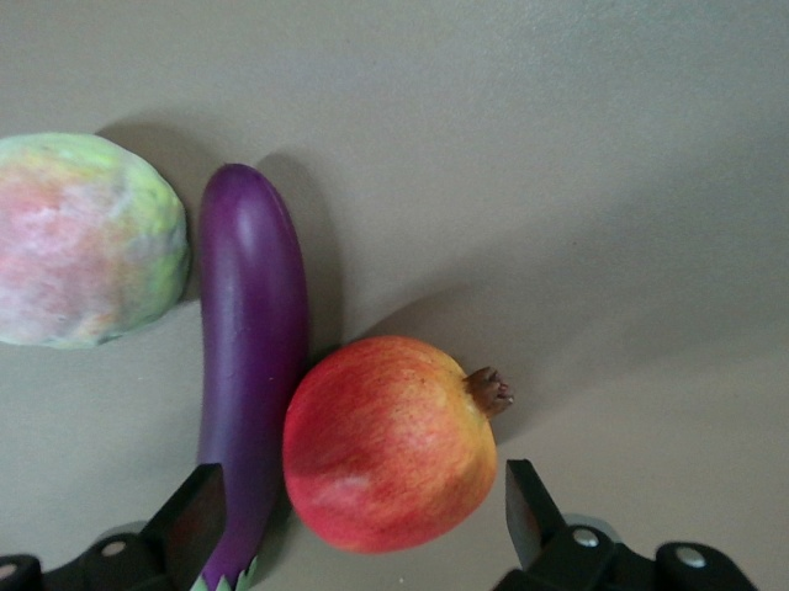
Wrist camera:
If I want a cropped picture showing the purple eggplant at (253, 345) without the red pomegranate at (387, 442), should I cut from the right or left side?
right
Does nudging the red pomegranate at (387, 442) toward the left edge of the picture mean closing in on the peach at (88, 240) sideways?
yes
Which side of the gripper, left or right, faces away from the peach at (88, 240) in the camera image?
right
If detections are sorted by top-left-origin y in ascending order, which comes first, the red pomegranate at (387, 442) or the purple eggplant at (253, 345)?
the purple eggplant
